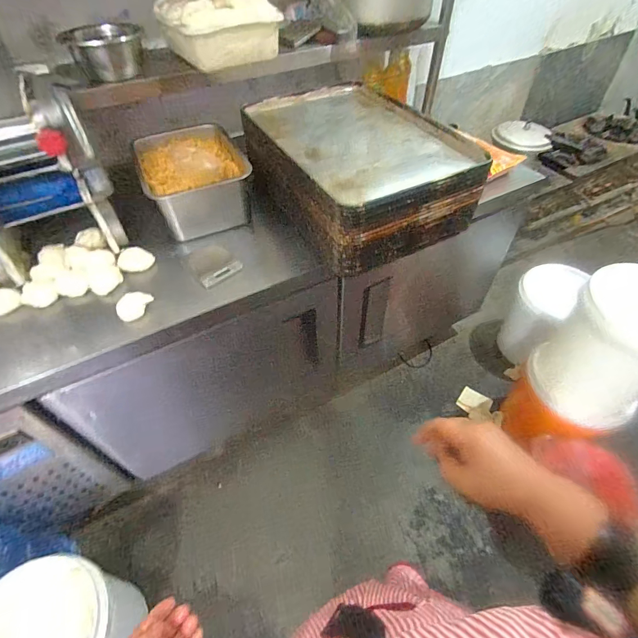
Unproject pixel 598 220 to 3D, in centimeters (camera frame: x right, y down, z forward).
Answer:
(166.4, -58.7, 217.9)

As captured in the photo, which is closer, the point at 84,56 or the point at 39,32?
the point at 84,56

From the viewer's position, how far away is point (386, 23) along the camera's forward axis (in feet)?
3.534

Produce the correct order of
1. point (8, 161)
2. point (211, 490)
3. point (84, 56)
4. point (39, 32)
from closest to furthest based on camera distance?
point (8, 161) < point (84, 56) < point (39, 32) < point (211, 490)

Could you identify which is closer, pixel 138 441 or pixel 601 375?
pixel 601 375

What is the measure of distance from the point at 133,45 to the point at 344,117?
1.826ft

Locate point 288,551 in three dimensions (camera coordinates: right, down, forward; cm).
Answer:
(-10.3, 77.8, 122.8)

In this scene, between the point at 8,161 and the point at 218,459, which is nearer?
the point at 8,161

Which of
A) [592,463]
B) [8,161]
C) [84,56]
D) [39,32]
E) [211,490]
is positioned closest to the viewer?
[8,161]

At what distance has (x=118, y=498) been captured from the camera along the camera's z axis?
1.181m

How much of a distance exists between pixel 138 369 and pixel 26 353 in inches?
15.68

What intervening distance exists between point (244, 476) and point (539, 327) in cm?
126.4

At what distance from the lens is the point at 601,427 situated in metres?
1.127

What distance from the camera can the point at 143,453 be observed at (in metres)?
1.246

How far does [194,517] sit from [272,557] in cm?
29.5

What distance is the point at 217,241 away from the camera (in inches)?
39.41

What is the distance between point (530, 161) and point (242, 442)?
72.23 inches

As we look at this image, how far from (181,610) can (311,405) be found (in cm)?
99.4

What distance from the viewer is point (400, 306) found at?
161.1cm

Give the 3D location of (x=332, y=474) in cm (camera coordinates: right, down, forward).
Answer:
(5.0, 56.1, 132.1)

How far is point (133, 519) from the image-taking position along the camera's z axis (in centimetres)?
120.2

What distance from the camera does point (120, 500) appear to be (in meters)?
1.186

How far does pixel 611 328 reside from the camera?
96.6 centimetres
